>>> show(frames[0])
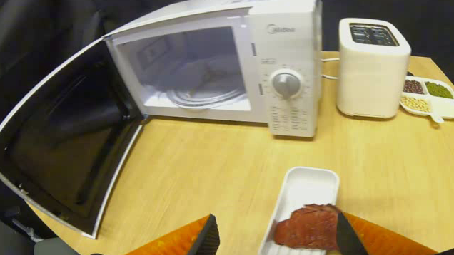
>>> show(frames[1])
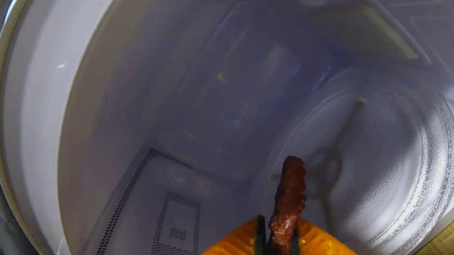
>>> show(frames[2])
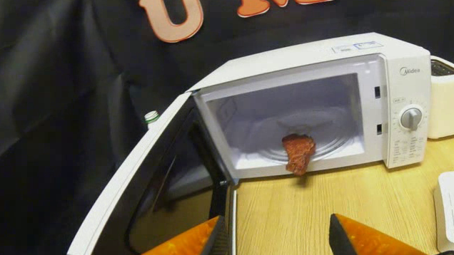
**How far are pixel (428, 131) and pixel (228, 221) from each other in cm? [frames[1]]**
approx. 23.1 centimetres

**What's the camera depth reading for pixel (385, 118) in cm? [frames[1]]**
approx. 15.1 centimetres

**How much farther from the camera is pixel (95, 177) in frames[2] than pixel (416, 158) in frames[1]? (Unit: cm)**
76.9 centimetres

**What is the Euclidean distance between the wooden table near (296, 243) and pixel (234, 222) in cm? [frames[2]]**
approx. 12.1 centimetres

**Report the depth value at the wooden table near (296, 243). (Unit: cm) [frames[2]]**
approx. 30.4 centimetres

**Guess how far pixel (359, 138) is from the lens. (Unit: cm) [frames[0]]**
approx. 36.0 centimetres

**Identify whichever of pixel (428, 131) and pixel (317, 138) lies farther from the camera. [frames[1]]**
pixel (317, 138)

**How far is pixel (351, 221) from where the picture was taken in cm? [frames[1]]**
approx. 14.0 centimetres

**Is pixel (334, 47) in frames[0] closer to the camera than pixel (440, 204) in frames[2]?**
no

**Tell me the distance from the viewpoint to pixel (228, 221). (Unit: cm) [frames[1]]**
approx. 25.5 centimetres

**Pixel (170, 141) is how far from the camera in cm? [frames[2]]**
approx. 28.5 centimetres

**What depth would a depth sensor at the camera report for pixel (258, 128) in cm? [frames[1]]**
approx. 29.5 centimetres

